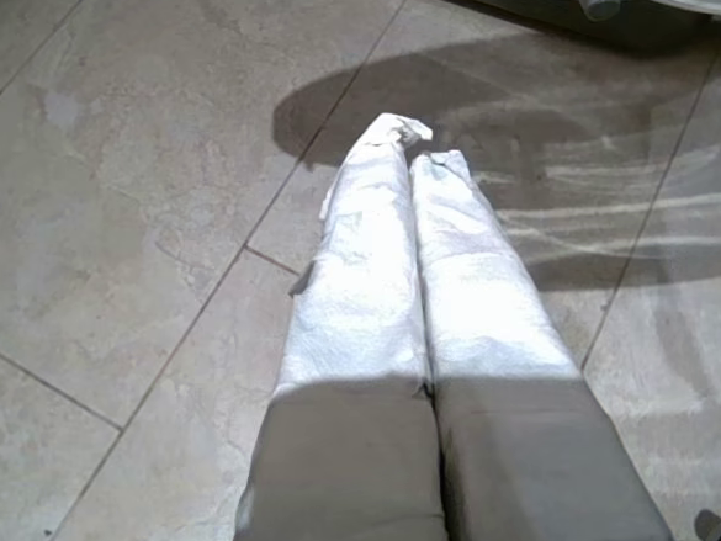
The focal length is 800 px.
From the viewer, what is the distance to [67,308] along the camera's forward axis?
2.504ft

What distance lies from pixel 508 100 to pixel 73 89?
0.467 m

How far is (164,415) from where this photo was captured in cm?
72.3

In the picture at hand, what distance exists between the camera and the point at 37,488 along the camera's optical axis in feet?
2.298

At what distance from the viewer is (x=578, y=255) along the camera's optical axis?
0.773m

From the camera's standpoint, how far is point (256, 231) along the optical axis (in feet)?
2.601

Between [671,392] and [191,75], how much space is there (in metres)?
0.571

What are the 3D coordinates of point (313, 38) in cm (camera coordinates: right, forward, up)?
(-5.4, 87.9, 25.7)

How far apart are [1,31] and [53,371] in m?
0.416

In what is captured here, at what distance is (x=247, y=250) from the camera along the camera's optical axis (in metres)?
0.785

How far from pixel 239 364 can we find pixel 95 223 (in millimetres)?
210

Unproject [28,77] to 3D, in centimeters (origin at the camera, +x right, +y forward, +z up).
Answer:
(-36.8, 86.7, 21.4)

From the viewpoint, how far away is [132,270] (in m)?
0.778

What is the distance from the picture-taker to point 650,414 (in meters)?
0.716

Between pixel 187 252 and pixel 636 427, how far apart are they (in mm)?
438

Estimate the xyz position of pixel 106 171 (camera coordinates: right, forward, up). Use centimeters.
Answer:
(-26.4, 82.1, 10.2)

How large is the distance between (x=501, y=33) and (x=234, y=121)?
0.993 ft

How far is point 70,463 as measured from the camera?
0.708m
